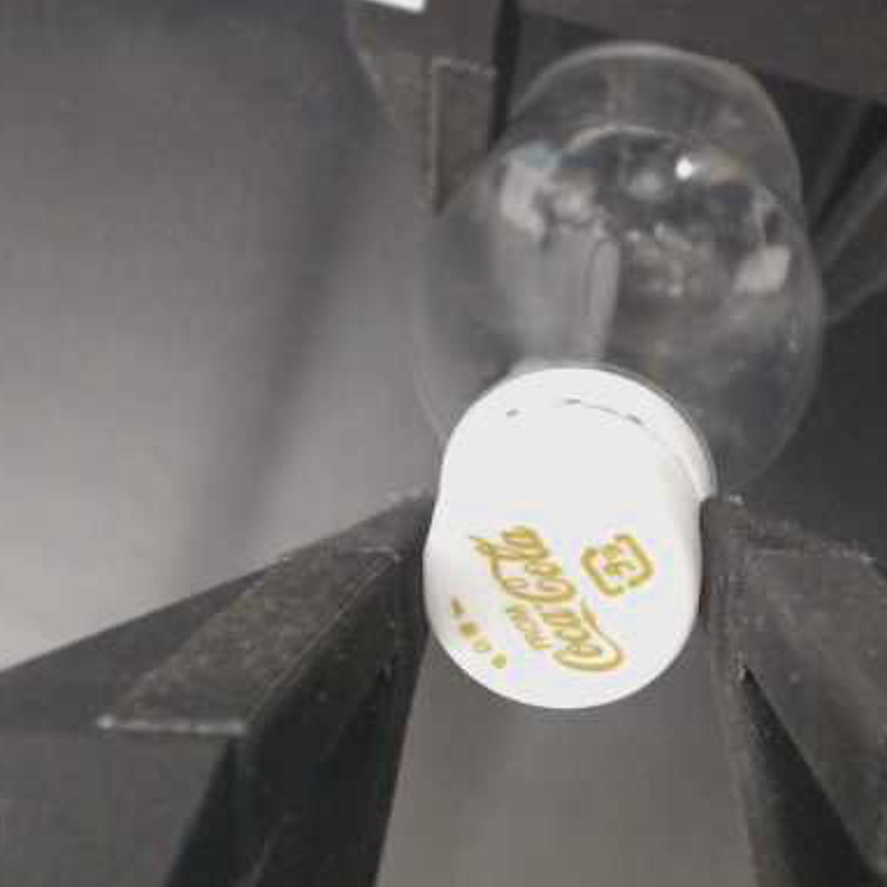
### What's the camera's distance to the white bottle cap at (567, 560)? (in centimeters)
16

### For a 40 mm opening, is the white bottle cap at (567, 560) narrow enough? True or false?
true

